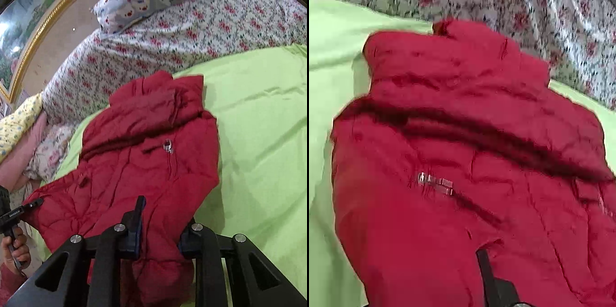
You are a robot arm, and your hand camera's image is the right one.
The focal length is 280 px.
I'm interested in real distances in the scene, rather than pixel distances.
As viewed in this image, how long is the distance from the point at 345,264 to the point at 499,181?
194mm

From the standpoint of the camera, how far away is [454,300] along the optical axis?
0.076m

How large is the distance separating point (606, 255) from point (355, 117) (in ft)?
1.164

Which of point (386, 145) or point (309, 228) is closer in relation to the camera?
point (309, 228)

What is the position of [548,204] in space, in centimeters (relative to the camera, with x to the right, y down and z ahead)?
(11.2, 6.3, 34.2)

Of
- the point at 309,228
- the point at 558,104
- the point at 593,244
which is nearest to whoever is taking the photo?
the point at 309,228

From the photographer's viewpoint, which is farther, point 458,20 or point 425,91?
point 458,20

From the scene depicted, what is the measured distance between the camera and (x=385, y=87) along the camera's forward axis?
31.2 centimetres

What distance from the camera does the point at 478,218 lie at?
0.277 m

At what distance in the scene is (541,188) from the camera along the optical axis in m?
0.358

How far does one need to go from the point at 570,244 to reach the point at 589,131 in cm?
23.5

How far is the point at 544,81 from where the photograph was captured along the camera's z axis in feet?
1.831

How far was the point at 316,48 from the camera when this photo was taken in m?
0.368

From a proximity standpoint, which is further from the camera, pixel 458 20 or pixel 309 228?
pixel 458 20

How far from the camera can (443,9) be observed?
1.756 ft

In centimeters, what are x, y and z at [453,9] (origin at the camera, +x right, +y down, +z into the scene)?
(-1.5, -31.1, 53.8)

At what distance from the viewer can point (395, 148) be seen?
0.924ft

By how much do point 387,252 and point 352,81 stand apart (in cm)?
34.3

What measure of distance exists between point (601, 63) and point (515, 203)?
625 millimetres

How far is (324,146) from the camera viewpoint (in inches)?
10.84

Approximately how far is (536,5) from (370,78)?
415 millimetres

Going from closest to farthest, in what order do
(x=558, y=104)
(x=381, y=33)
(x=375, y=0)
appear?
1. (x=381, y=33)
2. (x=558, y=104)
3. (x=375, y=0)

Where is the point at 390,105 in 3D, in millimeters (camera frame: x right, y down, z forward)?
(-80, -54, 298)
